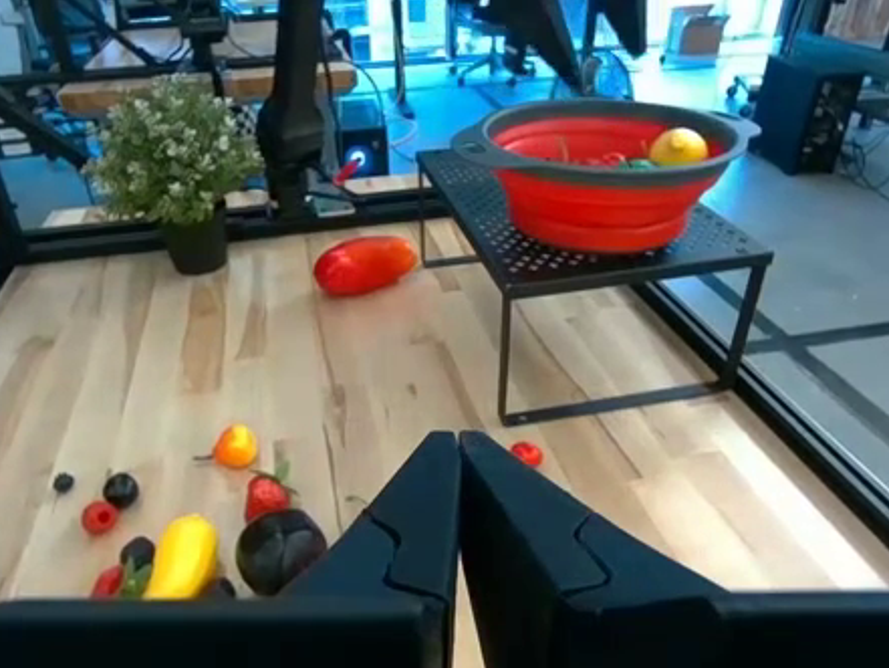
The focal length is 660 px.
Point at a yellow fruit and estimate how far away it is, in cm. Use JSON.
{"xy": [672, 148], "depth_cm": 49.8}
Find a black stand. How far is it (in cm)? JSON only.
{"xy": [533, 269], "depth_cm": 49.0}
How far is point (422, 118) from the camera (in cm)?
359.7
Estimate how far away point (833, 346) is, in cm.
199.2
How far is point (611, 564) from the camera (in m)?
0.063
